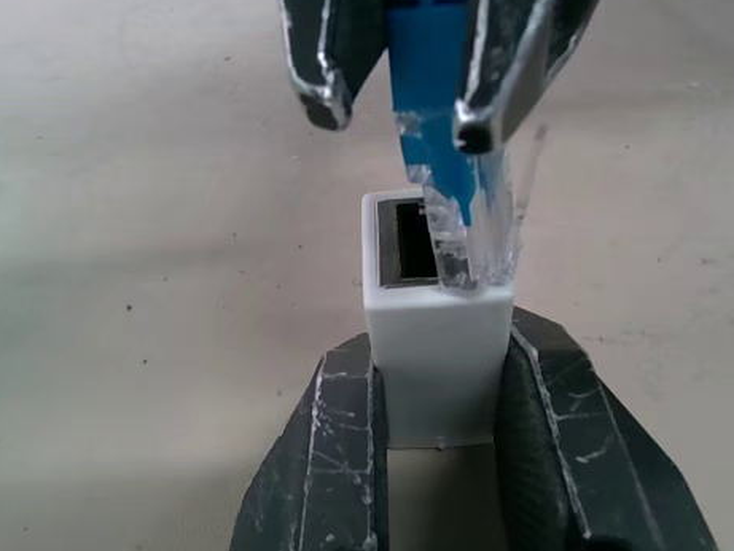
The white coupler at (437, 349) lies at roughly 0.078 m from the camera.
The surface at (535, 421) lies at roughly 0.068 m from the camera.
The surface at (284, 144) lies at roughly 0.142 m from the camera.
